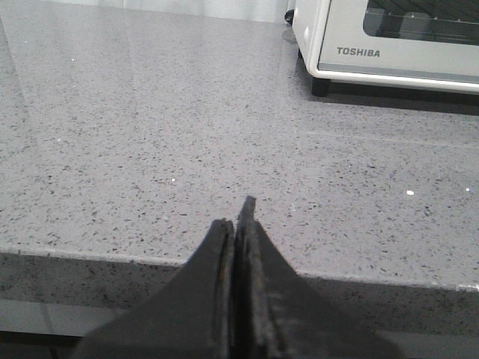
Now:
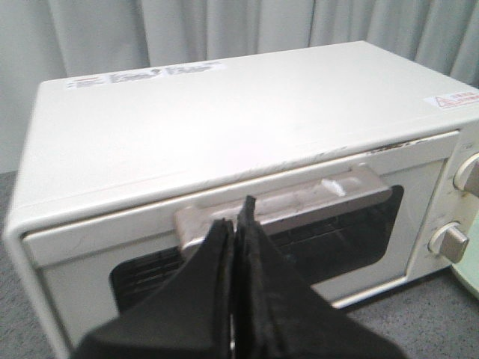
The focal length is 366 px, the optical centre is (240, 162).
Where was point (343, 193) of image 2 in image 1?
out of view
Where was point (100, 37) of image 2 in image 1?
out of view
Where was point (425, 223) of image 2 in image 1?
out of view
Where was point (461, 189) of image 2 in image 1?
out of view
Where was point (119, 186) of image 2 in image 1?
out of view
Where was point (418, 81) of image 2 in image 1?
out of view
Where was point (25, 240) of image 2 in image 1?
out of view
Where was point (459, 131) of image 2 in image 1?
out of view
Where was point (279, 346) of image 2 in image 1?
on the gripper
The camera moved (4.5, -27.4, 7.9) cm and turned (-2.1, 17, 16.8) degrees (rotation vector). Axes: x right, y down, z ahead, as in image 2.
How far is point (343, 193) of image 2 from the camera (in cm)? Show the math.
Same point in image 1: out of view, so can't triangulate
Depth by eye ≈ 21.9 cm
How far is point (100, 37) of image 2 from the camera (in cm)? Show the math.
Same point in image 1: out of view, so can't triangulate
Depth by eye ≈ 51.4 cm
